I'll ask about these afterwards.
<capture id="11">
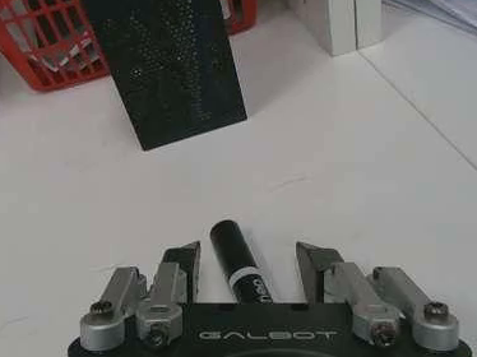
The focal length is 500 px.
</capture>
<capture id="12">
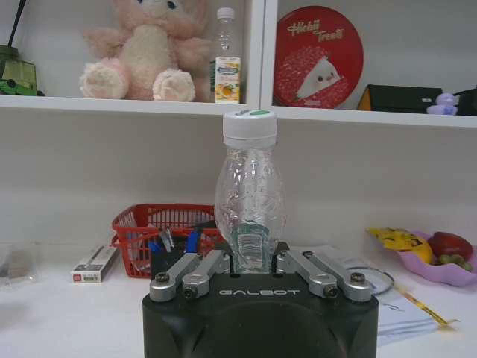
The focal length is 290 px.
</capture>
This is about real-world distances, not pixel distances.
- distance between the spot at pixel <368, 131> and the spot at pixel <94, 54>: 24.9 in
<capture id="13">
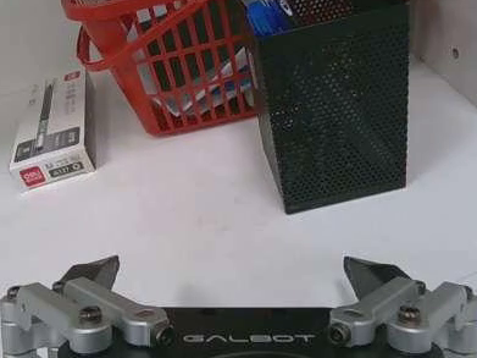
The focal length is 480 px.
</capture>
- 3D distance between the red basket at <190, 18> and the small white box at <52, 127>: 5.8 in
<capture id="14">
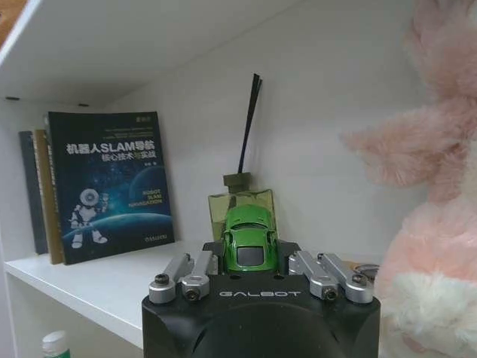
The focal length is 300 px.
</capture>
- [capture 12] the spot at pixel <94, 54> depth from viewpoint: 22.2 in
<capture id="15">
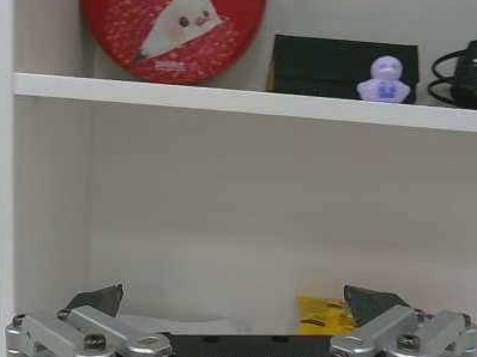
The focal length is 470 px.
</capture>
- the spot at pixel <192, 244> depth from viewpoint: 26.1 in
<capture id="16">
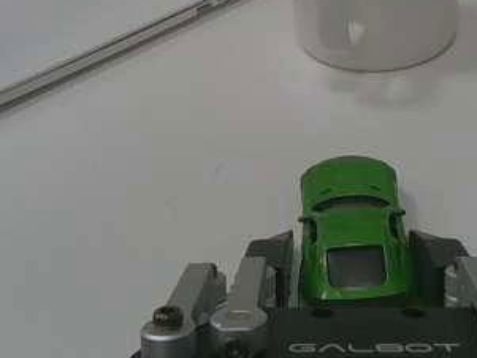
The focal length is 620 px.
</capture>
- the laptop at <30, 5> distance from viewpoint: 16.5 in
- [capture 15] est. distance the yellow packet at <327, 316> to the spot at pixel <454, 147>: 11.2 in
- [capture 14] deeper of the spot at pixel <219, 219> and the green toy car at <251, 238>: the spot at pixel <219, 219>
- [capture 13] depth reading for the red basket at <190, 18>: 11.5 in
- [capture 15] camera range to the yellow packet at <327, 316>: 23.2 in
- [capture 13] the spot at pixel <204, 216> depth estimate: 11.4 in
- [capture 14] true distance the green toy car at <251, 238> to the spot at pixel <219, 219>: 9.7 in
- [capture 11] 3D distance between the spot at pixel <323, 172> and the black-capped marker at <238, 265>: 3.2 in
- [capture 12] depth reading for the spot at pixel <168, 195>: 28.6 in
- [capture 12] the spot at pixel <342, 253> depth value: 27.3 in
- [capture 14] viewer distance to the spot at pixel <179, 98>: 21.2 in
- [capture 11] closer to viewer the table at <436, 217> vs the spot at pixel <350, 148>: the table at <436, 217>
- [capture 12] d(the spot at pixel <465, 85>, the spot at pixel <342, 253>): 19.9 in
